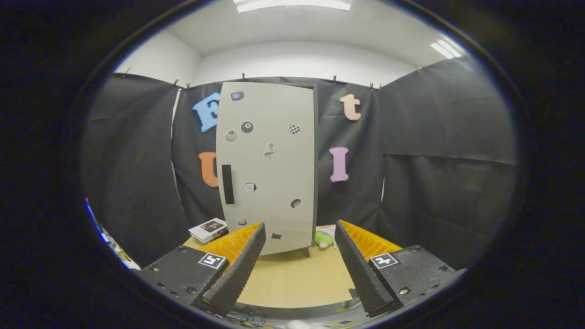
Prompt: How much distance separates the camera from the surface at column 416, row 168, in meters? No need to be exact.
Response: 0.76 m

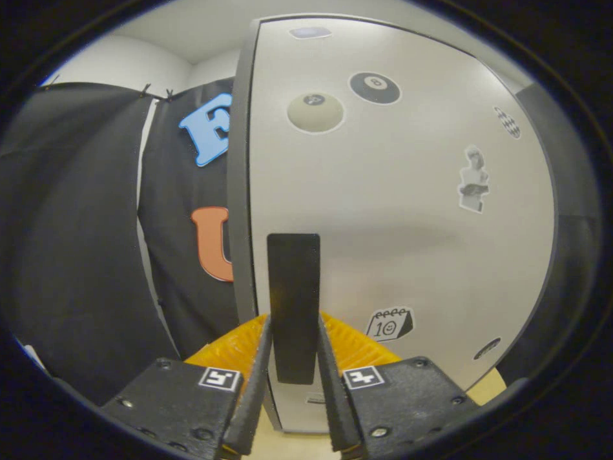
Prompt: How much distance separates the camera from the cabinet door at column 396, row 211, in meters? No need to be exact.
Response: 0.14 m

